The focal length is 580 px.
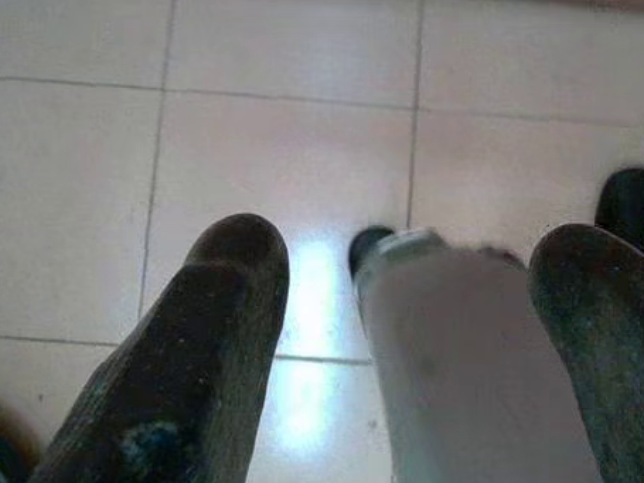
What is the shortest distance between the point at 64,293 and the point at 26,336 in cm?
6.3

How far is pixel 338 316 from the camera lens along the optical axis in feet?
2.127

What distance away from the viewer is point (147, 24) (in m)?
0.648

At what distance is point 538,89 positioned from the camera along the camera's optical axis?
2.046ft

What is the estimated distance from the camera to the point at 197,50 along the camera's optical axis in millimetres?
647

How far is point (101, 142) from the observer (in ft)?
2.153

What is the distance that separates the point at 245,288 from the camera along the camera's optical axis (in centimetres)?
7.5

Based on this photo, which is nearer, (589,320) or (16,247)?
(589,320)

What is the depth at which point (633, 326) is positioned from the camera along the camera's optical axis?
69 millimetres

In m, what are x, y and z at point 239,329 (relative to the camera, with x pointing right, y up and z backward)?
(-0.010, -0.010, -0.070)

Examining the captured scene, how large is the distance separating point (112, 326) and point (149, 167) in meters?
0.180

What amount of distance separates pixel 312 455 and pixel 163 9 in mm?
529

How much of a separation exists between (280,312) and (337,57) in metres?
0.579

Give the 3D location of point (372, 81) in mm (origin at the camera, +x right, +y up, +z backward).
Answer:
(58, 182, -636)

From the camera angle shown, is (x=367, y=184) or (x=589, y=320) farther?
(x=367, y=184)

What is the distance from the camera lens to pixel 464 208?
25.03 inches

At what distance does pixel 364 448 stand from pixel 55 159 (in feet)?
1.552

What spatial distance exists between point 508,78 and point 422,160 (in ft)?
0.450

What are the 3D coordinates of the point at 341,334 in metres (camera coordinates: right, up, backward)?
(0.023, -0.104, -0.649)

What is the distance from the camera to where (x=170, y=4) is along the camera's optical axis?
0.645 m
